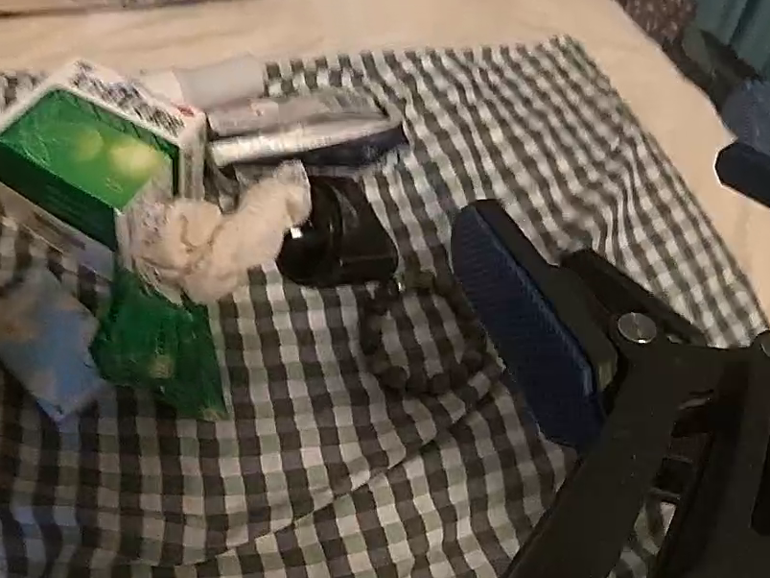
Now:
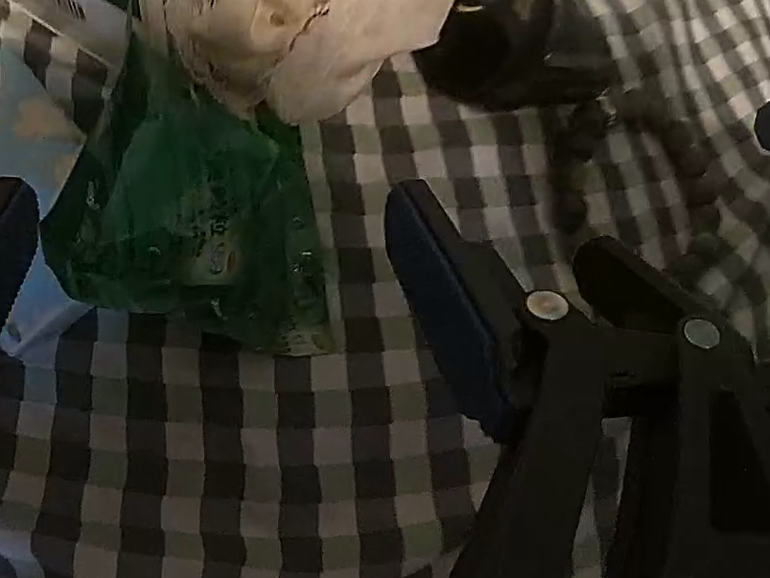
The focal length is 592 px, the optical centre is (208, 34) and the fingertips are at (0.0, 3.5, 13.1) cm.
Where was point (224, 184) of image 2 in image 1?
[164, 331]
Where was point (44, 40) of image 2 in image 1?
[57, 258]
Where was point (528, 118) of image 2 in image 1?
[345, 292]
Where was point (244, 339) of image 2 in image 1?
[179, 407]
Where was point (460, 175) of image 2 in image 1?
[300, 327]
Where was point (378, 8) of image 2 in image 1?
[238, 245]
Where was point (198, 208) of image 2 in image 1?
[152, 342]
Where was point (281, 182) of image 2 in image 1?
[195, 333]
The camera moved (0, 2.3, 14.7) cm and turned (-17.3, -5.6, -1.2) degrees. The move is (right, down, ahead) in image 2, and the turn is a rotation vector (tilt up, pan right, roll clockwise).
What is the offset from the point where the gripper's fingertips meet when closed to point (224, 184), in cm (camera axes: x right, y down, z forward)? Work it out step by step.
In image 1: (164, 331)
Lens distortion: too large to triangulate
Estimated depth ≈ 12.5 cm
Right of the camera = (x − centre x) × depth ÷ focal length = (224 − 208) × 12.5 ÷ 592 = 0.3 cm
Down from the camera = (y − centre y) × depth ÷ focal length = (184 − 34) × 12.5 ÷ 592 = 3.2 cm
From the fingertips = (right, down, depth) − fingertips = (0.3, 3.2, 12.5) − (0.0, 3.5, 13.1) = (0.3, -0.3, -0.6) cm
Would closing now pinch that exact spot? yes
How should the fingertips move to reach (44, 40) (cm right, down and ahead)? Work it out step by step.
In image 1: (57, 258)
Lens distortion: too large to triangulate
Estimated depth ≈ 18.9 cm
Right of the camera ≈ -5.4 cm
Down from the camera ≈ 0.2 cm
From the fingertips = (right, down, depth) − fingertips = (-5.4, 0.2, 18.9) − (0.0, 3.5, 13.1) = (-5.4, -3.3, 5.8) cm
Would closing now pinch that exact spot? no
